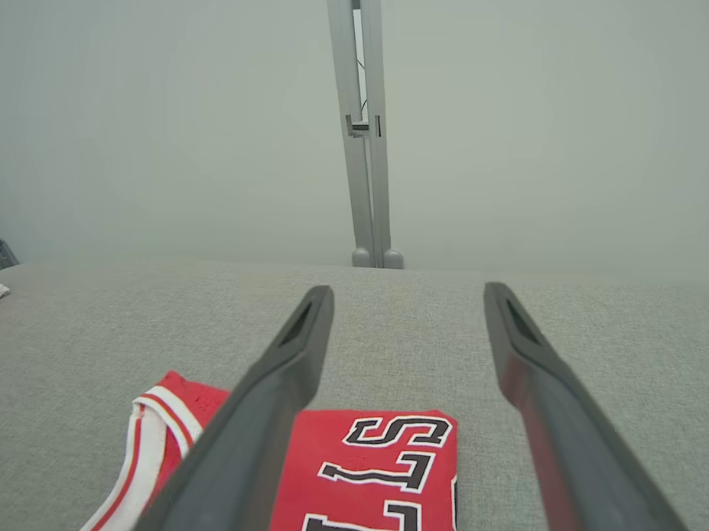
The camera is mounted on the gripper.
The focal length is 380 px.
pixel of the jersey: (364, 473)
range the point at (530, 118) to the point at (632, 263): 342 millimeters
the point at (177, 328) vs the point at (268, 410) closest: The point at (268, 410)
